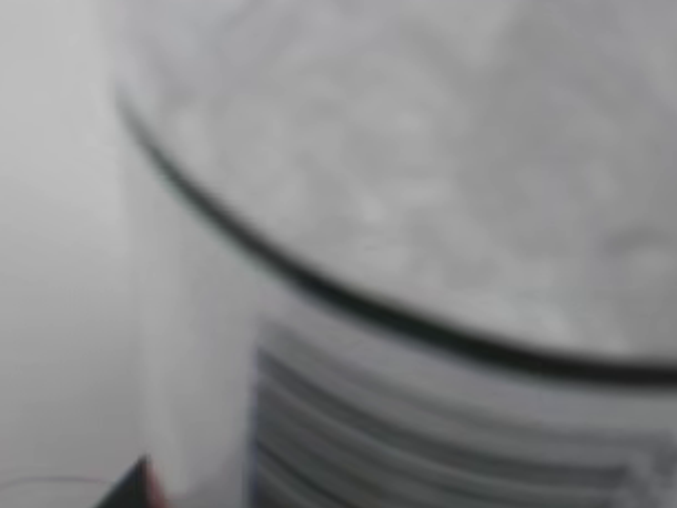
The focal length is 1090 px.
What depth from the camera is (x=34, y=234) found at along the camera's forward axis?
0.227 m

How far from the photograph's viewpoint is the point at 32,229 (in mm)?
227

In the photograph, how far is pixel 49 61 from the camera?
27.3cm

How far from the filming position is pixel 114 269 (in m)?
0.221

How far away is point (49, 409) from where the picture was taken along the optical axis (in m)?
0.194

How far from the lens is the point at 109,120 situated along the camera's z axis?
10.13 inches

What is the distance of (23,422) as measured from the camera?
0.192 m

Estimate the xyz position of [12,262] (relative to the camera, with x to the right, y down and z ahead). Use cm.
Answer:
(-6.4, 0.2, 22.0)

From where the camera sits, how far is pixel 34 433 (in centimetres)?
19.0

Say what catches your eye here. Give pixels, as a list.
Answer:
- bottle (511, 276)
